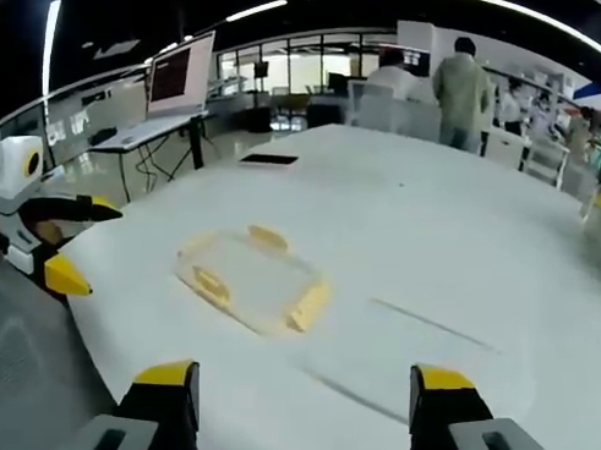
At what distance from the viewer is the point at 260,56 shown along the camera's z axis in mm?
4443

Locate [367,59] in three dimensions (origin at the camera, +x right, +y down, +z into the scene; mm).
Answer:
(1143, -2892, 3703)

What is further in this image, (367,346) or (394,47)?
(394,47)

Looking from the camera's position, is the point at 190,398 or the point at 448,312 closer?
the point at 190,398

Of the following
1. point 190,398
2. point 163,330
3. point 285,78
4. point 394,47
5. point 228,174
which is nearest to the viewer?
point 190,398

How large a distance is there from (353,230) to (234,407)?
0.946 ft

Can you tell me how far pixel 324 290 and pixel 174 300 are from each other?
6.82 inches

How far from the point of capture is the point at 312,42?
3.98 metres

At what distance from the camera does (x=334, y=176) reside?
1.884ft

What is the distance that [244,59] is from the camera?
14.938 ft

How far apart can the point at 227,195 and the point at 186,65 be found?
0.50 m

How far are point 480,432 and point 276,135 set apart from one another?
15.923 feet

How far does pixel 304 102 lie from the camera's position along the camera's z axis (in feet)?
14.82

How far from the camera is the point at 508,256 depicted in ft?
1.05

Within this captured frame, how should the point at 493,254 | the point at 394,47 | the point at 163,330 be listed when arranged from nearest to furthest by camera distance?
the point at 163,330 → the point at 493,254 → the point at 394,47

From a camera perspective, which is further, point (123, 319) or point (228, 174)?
point (228, 174)

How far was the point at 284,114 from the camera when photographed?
470.2 centimetres

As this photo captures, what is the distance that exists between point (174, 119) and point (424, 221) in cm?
67.7

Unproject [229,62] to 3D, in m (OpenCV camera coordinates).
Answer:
(-1.487, -3.540, 4.649)

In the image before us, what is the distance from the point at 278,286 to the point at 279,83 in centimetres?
517.2

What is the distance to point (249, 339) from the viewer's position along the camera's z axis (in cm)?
22.3

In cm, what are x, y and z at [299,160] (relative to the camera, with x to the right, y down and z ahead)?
(-0.3, -17.2, 67.7)

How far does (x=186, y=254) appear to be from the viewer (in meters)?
0.34
